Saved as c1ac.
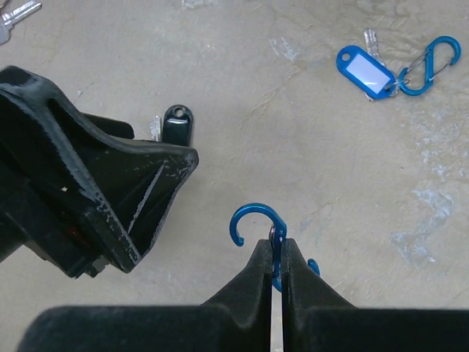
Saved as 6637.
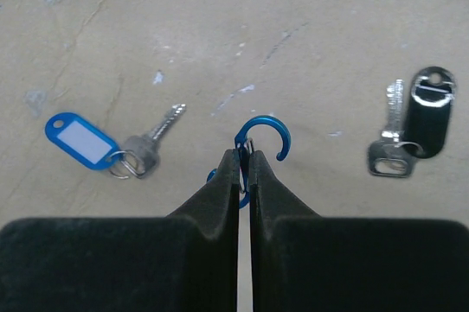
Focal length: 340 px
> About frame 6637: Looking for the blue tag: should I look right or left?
Left.
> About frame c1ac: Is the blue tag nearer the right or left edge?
Right.
